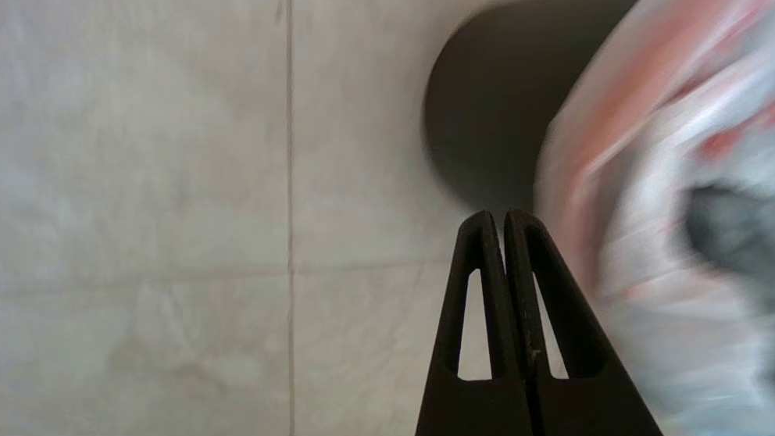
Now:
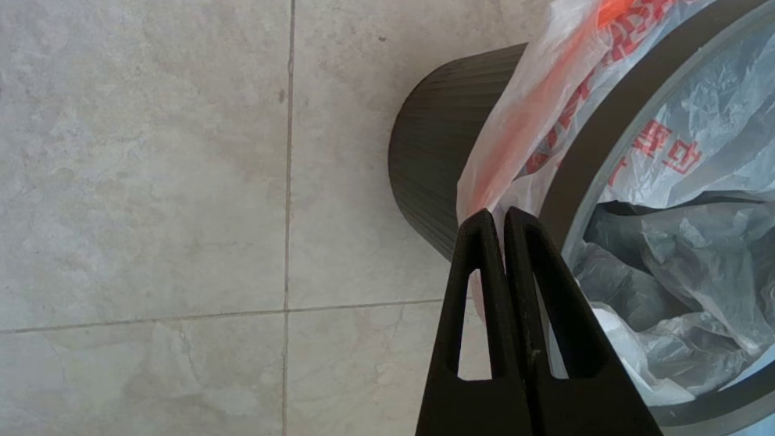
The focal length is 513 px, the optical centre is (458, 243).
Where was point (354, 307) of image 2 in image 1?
[367, 266]
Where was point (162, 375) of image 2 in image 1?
[151, 343]
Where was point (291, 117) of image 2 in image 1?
[291, 39]
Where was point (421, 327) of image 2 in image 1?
[442, 287]
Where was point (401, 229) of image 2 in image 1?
[421, 176]
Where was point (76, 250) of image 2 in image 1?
[38, 199]
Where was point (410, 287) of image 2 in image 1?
[430, 242]
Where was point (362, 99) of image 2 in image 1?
[375, 18]
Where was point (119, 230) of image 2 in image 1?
[89, 175]
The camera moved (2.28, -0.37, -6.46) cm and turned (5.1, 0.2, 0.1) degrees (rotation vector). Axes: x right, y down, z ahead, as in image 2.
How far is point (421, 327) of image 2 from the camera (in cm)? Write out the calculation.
In image 1: (442, 287)
Lens distortion: small
With the camera's turn undone = (442, 287) rotated by (-5.1, -0.2, -0.1) degrees = (440, 334)
Parallax in x = 440 - 421 = 19 px
Pixels from centre = 440 - 458 = -18 px
Depth = (focal length · move right - pixels from centre · move ahead) / parallax = (513 · 2.28 - (-18) · (-6.46)) / 19 = (1169.64 - 116.28) / 19 = 1053.36 / 19 = 55.4 cm
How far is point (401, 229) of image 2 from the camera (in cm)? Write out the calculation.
In image 1: (421, 176)
Lens distortion: small
With the camera's turn undone = (421, 176) rotated by (-5.1, -0.2, -0.1) degrees = (419, 222)
Parallax in x = 419 - 401 = 18 px
Pixels from centre = 419 - 458 = -39 px
Depth = (focal length · move right - pixels from centre · move ahead) / parallax = (513 · 2.28 - (-39) · (-6.46)) / 18 = (1169.64 - 251.94) / 18 = 917.7 / 18 = 51.0 cm
